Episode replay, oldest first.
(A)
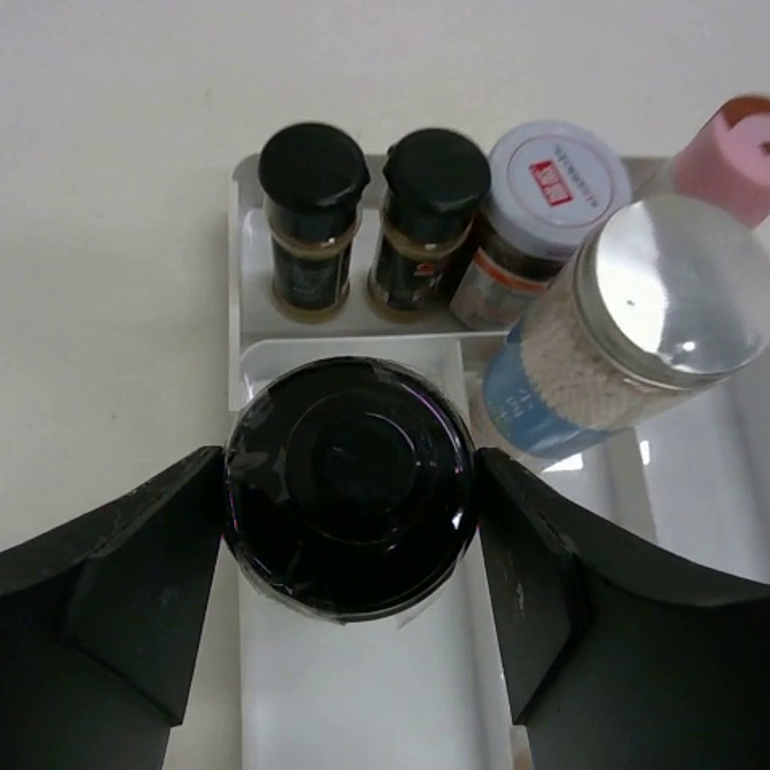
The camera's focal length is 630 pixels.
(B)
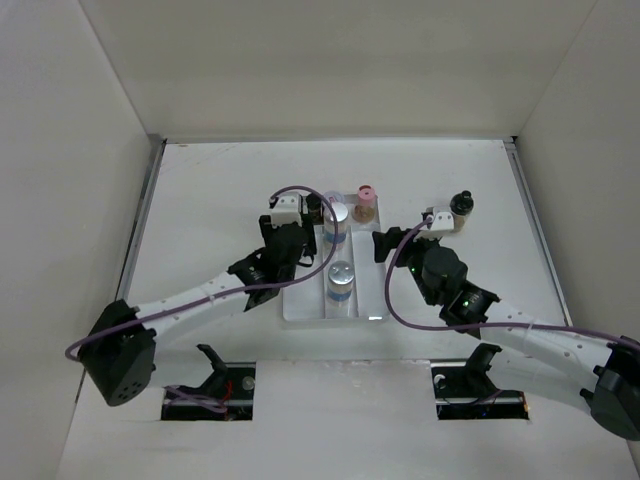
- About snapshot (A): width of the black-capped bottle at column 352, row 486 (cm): 5.3
